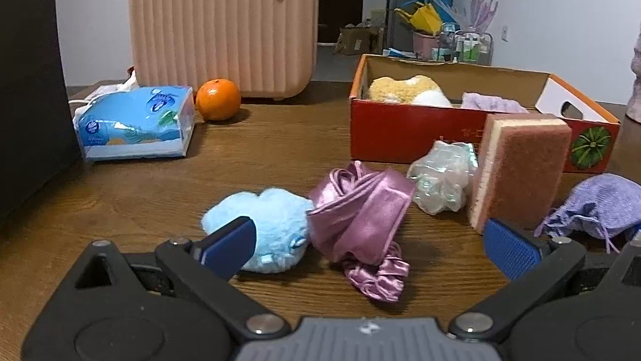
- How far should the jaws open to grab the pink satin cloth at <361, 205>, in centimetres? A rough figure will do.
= 6
